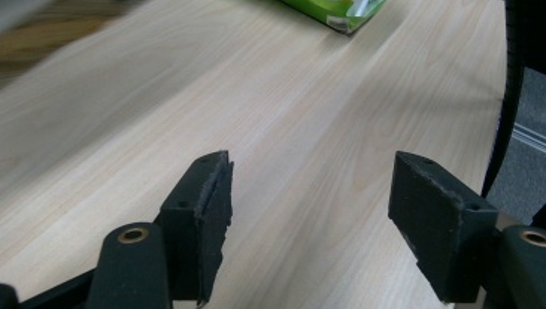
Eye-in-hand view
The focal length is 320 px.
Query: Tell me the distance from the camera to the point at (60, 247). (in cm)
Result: Around 15.6 cm.
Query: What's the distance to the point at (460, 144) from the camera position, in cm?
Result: Around 22.5 cm.
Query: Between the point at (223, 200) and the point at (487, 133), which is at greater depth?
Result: The point at (487, 133).
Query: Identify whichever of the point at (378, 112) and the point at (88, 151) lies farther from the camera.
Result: The point at (378, 112).
